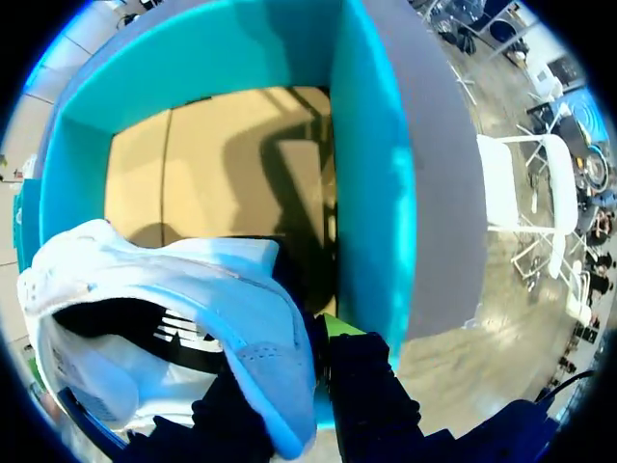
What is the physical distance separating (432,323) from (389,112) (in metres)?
0.272

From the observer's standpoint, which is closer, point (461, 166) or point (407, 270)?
point (407, 270)

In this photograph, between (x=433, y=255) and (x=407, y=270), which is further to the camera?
(x=433, y=255)

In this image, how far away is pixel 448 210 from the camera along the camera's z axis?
0.706 ft

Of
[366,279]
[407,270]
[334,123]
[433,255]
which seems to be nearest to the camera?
[407,270]

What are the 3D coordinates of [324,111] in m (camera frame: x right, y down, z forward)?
(0.020, -0.141, 0.200)

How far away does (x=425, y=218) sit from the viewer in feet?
0.707

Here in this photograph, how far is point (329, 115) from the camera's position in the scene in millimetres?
200

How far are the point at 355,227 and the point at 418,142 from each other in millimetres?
169

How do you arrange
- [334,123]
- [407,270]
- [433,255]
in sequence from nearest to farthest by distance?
[407,270] → [334,123] → [433,255]

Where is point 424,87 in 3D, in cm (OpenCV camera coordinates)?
(17.3, -21.8, 20.1)

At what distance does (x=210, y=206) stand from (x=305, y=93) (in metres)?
0.172

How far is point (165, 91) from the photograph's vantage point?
15.3 cm

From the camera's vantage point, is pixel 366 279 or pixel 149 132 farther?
pixel 149 132

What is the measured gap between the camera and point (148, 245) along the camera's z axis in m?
0.207

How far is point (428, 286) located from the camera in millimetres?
222

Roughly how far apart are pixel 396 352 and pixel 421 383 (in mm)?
1633

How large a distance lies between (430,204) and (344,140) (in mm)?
140

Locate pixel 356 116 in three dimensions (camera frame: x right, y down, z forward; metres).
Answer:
(0.032, -0.078, 0.114)

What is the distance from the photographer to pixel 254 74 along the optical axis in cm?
16.8

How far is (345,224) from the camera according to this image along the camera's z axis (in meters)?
0.169

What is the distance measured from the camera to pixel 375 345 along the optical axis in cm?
7.6

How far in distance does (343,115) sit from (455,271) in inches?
9.41
